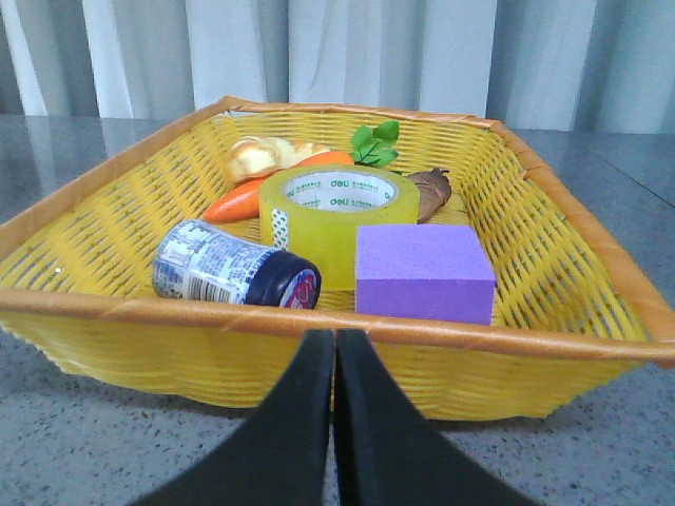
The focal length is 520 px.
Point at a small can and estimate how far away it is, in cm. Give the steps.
Pixel: (234, 267)
Edge pixels: (157, 256), (319, 272)
Span in the image = √((319 − 157)² + (272 − 256)²) = 163 px
True span ≈ 8.6 cm
Distance from the camera = focal length × true span ÷ span in the image = 520 × 8.6 ÷ 163 = 27.4 cm
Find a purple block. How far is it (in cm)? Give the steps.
Pixel: (424, 272)
Edge pixels: (356, 264), (496, 277)
Span in the image = √((496 − 356)² + (277 − 264)²) = 141 px
True span ≈ 6.0 cm
Distance from the camera = focal length × true span ÷ span in the image = 520 × 6.0 ÷ 141 = 22.1 cm
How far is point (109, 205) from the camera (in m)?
0.306
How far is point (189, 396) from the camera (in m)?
0.235
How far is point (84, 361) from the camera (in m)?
0.220
